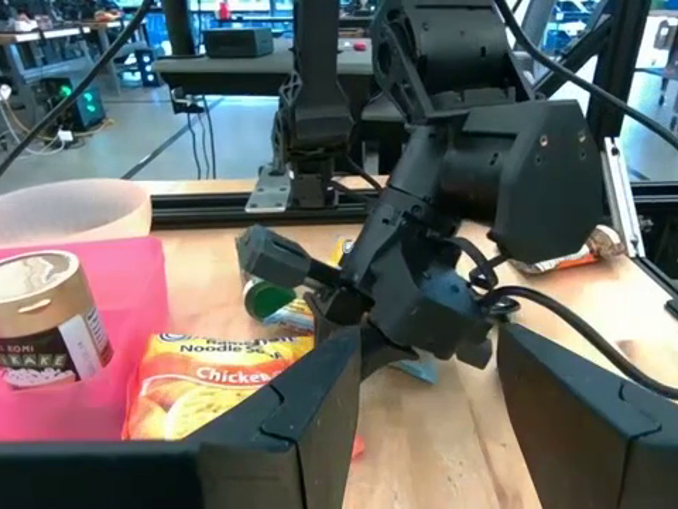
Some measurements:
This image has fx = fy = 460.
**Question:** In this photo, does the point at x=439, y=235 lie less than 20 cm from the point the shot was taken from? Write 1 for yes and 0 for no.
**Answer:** 0

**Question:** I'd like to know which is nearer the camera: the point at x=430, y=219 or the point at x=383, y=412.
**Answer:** point at x=430, y=219

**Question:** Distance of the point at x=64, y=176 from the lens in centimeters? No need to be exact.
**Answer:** 337

